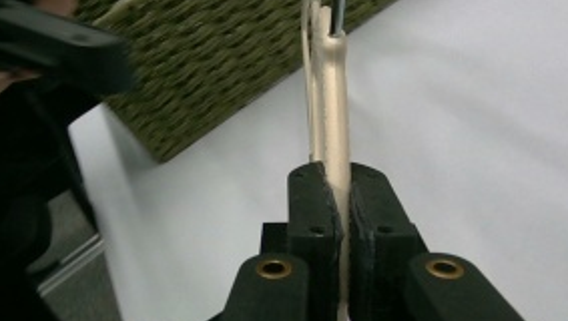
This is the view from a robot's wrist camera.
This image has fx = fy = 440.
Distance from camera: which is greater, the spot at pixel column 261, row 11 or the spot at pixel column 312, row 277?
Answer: the spot at pixel column 261, row 11
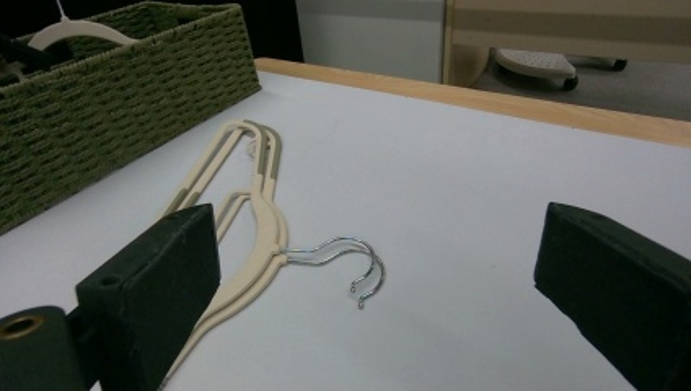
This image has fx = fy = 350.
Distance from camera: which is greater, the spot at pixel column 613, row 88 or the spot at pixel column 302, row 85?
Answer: the spot at pixel column 613, row 88
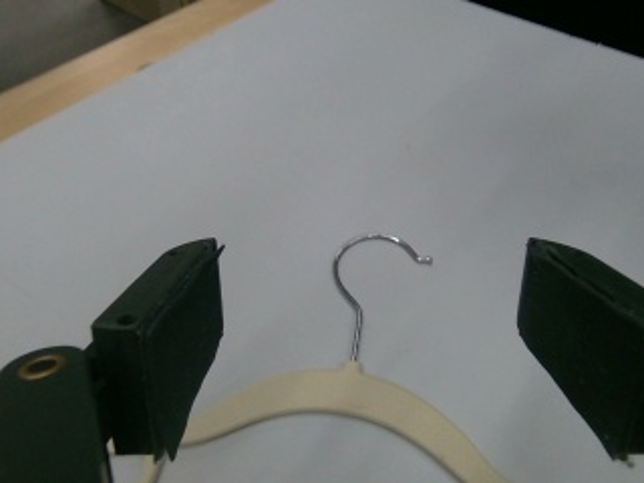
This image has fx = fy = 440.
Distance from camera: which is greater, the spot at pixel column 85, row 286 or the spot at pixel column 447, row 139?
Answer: the spot at pixel column 447, row 139
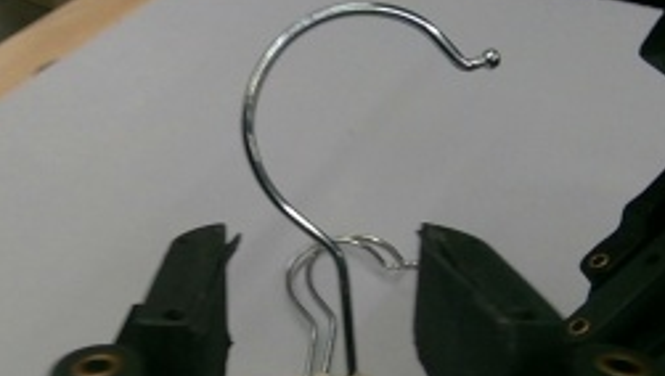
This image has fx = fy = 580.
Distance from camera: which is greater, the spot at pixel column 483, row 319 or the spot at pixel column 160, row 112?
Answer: the spot at pixel column 160, row 112
